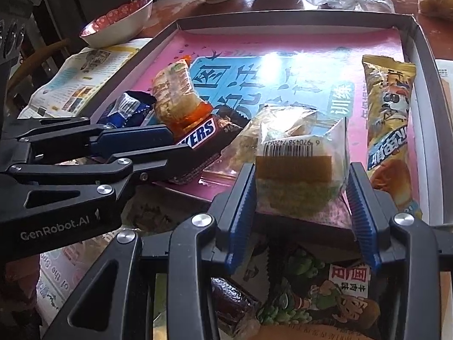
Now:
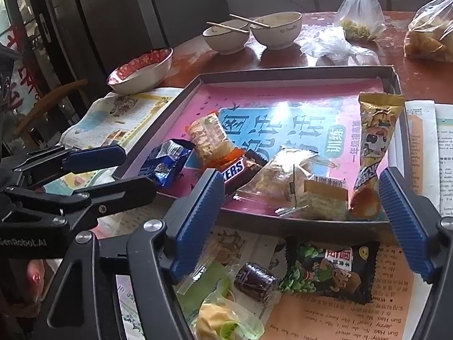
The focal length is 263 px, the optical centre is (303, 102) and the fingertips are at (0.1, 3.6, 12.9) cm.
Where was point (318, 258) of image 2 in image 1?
[318, 279]
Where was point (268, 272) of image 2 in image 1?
[242, 288]
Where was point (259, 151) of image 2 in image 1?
[238, 109]
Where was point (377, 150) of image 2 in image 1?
[402, 111]
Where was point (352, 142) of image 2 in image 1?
[363, 104]
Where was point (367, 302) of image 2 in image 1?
[386, 339]
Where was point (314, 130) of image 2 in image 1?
[312, 86]
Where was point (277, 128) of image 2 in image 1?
[265, 81]
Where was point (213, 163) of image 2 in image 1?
[173, 126]
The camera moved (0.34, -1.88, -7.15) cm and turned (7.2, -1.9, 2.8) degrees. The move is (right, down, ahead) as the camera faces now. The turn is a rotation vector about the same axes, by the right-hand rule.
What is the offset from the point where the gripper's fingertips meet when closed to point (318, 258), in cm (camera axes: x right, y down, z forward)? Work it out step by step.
Same point in image 1: (318, 279)
Lens distortion: large, but it mostly cancels out here
Without the rotation = (318, 279) rotated by (-7.2, 1.9, -2.8) degrees = (339, 331)
Parallax in y = 331 - 258 = 73 px
Pixels from centre = 331 - 102 = 229 px
Depth = (focal length * move down - pixels from centre * move ahead) / parallax = (263 * (-1.88) - 229 * (-7.15)) / 73 = (-494.44 - (-1637.35)) / 73 = 1142.91 / 73 = 15.7 cm
Right of the camera ≈ 1.0 cm
Down from the camera ≈ 10.7 cm
Offset = (right, down, depth) - fingertips = (1.0, 10.7, 15.7) - (0.1, 3.6, 12.9) = (0.9, 7.1, 2.8) cm
If I closed now, would that point be between the fingertips? no
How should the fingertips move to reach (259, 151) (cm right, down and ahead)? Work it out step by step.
Same point in image 1: (238, 109)
Lens distortion: small
Without the rotation = (238, 109) rotated by (-7.2, 1.9, -2.8) degrees = (248, 145)
Parallax in x = 248 - 259 = -11 px
Pixels from centre = 248 - 303 = -55 px
Depth = (focal length * move right - pixels from centre * move ahead) / parallax = (263 * 0.34 - (-55) * (-7.15)) / (-11) = (89.42 - 393.25) / (-11) = -303.83 / (-11) = 27.6 cm
Right of the camera ≈ -4.8 cm
Down from the camera ≈ 5.3 cm
Offset = (right, down, depth) - fingertips = (-4.8, 5.3, 27.6) - (0.1, 3.6, 12.9) = (-4.9, 1.7, 14.7) cm
If I closed now, would that point be between the fingertips? no
